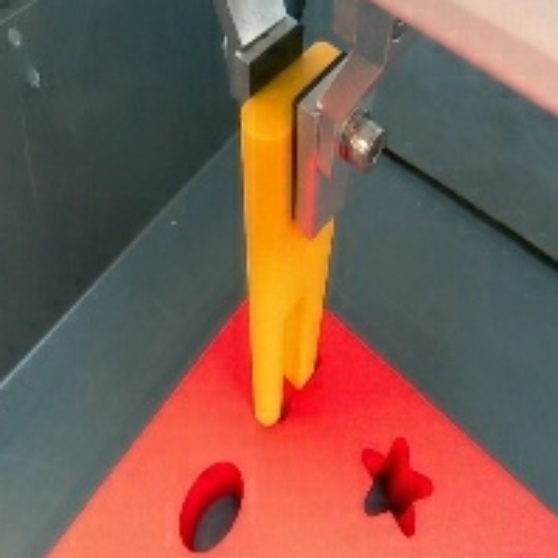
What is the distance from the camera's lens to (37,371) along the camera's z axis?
29.9cm

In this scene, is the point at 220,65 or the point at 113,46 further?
the point at 220,65

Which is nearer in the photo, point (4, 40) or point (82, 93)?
point (4, 40)

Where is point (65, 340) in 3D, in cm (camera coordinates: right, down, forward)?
(-15.3, 3.3, 31.0)

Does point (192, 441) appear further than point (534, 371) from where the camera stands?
No

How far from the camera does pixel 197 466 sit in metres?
0.23

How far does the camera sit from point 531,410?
11.76 inches

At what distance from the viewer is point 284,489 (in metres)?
0.22

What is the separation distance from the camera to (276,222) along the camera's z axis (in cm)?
14.4

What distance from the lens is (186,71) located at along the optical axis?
0.34m

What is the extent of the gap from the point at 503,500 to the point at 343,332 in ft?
0.34

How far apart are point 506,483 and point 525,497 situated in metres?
0.01

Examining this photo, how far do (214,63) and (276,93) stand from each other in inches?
10.26

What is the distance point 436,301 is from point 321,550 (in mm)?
181

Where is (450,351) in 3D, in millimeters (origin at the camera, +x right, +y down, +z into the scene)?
(123, 39, 316)

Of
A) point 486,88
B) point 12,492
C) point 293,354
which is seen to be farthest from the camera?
point 486,88

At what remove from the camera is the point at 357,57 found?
0.12 m

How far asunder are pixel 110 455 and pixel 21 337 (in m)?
0.09

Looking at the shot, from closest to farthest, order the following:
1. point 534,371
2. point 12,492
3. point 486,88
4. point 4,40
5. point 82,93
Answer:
point 4,40 → point 12,492 → point 82,93 → point 534,371 → point 486,88

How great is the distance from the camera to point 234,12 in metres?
0.12

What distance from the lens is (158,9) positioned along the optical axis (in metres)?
0.31

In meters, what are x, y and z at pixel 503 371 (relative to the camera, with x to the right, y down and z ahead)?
(0.159, 0.049, 0.311)

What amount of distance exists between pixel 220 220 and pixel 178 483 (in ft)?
0.60
